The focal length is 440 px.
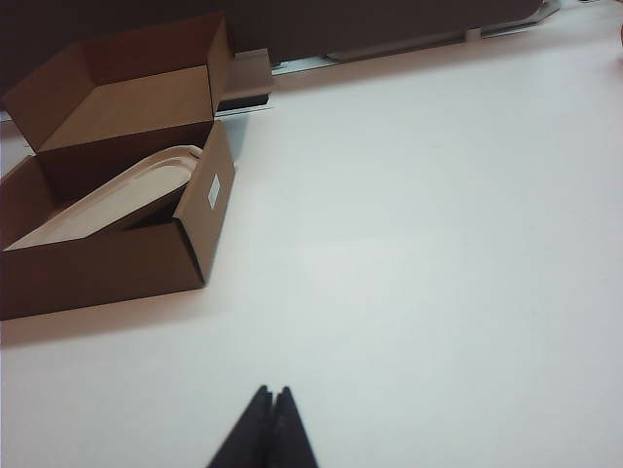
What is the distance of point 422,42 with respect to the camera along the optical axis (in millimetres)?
709

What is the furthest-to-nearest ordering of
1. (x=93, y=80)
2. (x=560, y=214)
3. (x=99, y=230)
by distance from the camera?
(x=93, y=80), (x=99, y=230), (x=560, y=214)

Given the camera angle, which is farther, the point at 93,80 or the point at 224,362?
the point at 93,80

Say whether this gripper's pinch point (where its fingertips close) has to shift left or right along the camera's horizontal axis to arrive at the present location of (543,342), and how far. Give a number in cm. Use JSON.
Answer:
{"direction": "right", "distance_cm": 13.4}

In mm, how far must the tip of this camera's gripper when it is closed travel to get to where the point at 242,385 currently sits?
173

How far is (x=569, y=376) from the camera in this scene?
226mm

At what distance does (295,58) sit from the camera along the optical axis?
0.715 m

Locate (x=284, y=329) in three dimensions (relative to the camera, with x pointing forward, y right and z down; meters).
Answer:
(0.287, -0.021, 0.063)

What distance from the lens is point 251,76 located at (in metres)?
0.706

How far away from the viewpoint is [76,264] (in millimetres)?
317

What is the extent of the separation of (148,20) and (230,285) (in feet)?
1.776

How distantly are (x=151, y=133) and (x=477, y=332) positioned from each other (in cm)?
36.2

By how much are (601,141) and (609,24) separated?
1.249 feet

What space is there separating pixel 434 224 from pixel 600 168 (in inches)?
5.95

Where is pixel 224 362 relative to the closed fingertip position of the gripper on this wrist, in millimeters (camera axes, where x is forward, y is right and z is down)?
(179, -48, 43)

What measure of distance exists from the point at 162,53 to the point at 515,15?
520mm

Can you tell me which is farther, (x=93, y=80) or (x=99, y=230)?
(x=93, y=80)

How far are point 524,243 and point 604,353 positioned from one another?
0.317ft

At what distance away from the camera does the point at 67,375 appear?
28.8 cm

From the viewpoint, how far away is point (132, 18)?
681mm

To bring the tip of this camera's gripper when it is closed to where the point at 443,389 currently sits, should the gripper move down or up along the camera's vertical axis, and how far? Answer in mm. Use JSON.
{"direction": "down", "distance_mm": 45}

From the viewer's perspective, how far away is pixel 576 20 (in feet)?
2.276

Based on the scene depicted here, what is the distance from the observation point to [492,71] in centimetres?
58.3

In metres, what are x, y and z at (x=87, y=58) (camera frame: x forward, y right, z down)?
(0.585, -0.302, -0.229)

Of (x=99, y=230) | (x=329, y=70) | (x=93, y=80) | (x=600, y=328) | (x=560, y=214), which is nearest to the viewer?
(x=600, y=328)

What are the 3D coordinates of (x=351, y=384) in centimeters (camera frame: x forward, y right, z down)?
(24.5, 1.9, 8.4)

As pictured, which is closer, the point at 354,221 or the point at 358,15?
the point at 354,221
